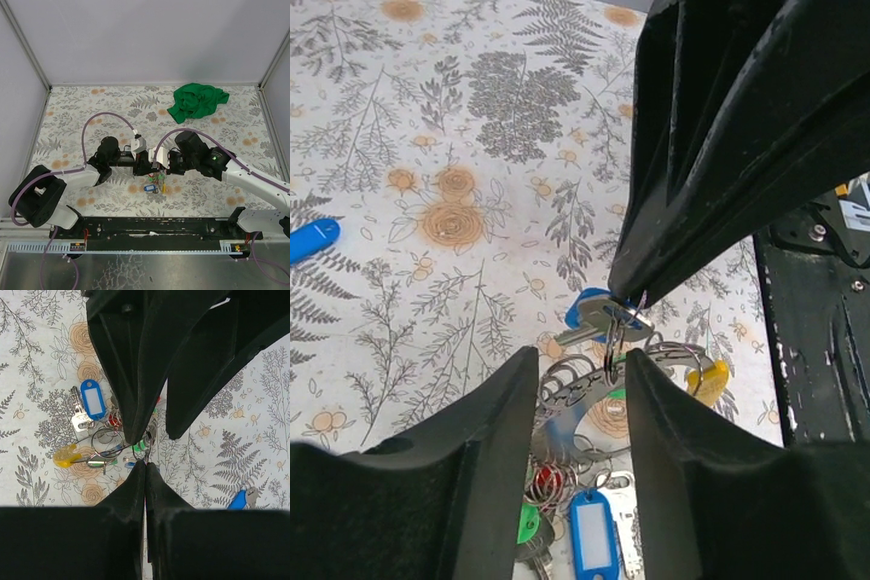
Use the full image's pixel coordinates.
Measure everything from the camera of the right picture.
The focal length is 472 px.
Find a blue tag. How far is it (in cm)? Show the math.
Position in the image: (594, 539)
Endpoints: (570, 537), (616, 532)
Span in pixels = sqrt((616 - 570)**2 + (537 - 532)**2) = 46 px
Physical span ~ 2.5 cm
Distance = focal length * physical span / span in pixels = 472 * 2.5 / 46 = 25.7 cm
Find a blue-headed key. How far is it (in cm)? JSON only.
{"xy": [584, 309], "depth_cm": 16.0}
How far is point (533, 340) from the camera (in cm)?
29.8
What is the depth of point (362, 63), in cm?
40.9
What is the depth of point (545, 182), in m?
0.373
